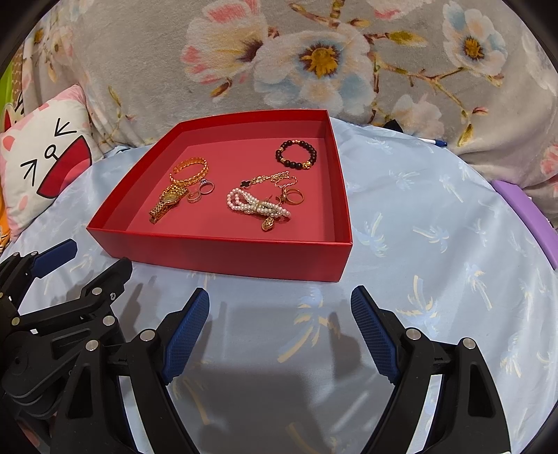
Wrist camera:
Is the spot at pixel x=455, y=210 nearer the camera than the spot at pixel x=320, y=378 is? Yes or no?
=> No
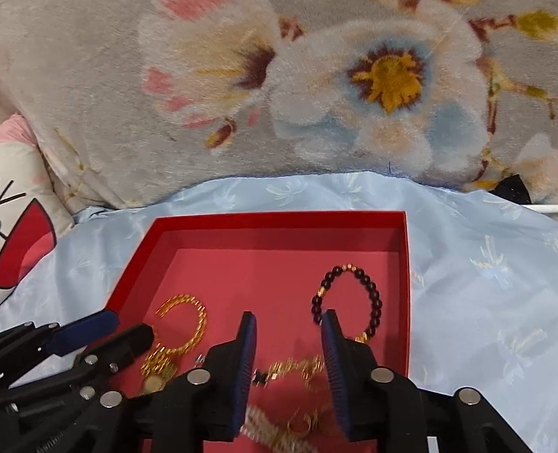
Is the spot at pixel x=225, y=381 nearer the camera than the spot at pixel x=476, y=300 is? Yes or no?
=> Yes
